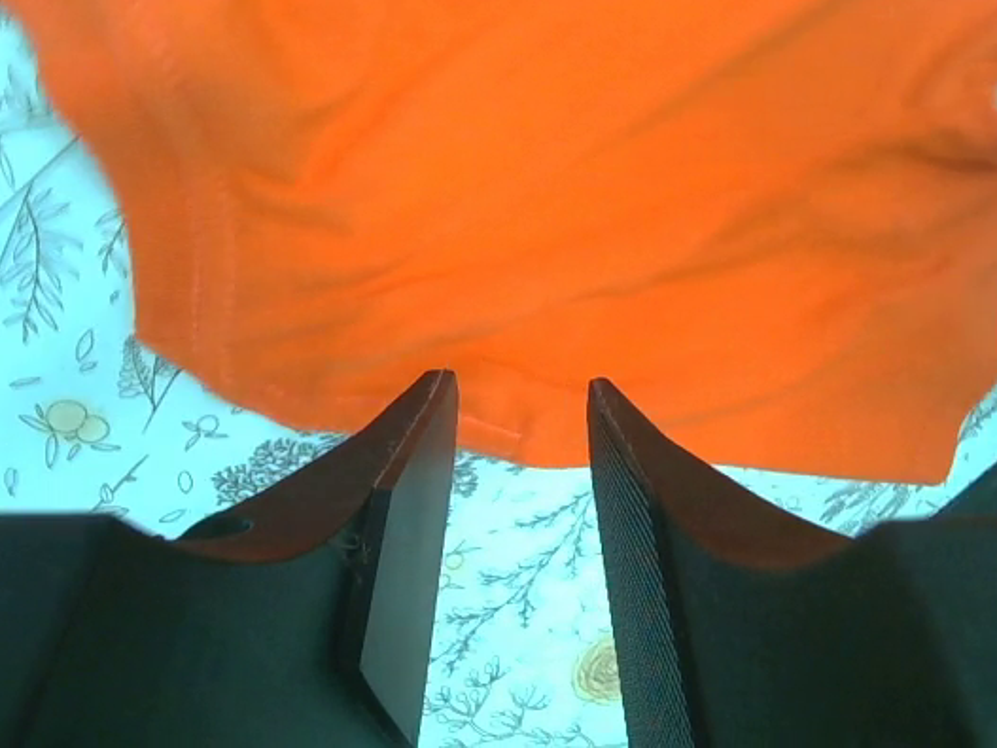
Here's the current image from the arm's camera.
<question>how far to the fabric @ <534, 118> from the fingertips</question>
<answer>9.8cm</answer>
<question>Side of the floral cloth @ <55, 415> with respect to the end effector: left or right?</question>
<answer>left</answer>
<question>So how far away from us is the floral cloth @ <55, 415> in this picture?</question>
<answer>20.5cm</answer>
